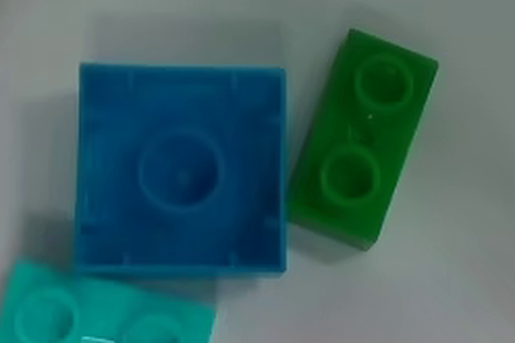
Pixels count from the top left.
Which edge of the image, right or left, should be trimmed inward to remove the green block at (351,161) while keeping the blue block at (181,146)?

right

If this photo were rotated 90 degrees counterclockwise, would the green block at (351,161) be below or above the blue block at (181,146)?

above

